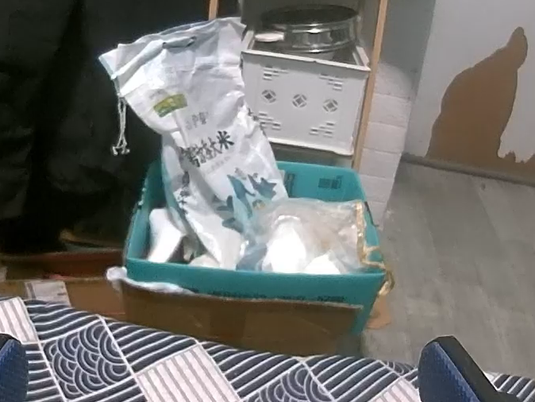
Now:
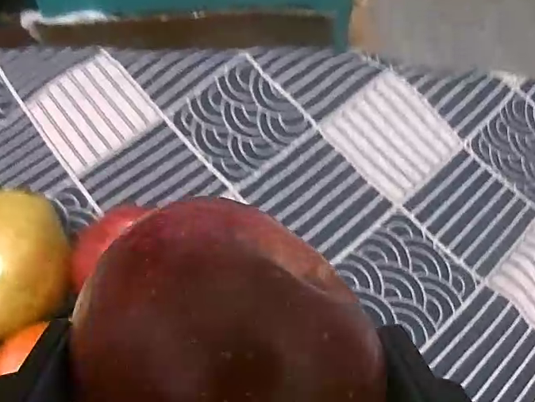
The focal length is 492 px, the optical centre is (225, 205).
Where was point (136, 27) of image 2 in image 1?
[205, 301]
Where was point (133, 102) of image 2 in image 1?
[220, 388]
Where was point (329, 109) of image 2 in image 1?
out of view
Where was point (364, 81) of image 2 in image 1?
[383, 385]
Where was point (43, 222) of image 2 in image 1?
out of view
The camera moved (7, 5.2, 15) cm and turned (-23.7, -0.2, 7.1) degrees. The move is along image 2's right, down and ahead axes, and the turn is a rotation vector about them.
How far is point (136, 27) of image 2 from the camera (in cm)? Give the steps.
In image 1: (205, 301)
Lens distortion: too large to triangulate
Depth ≈ 50.2 cm
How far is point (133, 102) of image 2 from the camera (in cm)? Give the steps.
In image 1: (220, 388)
Lens distortion: too large to triangulate
Depth ≈ 33.3 cm
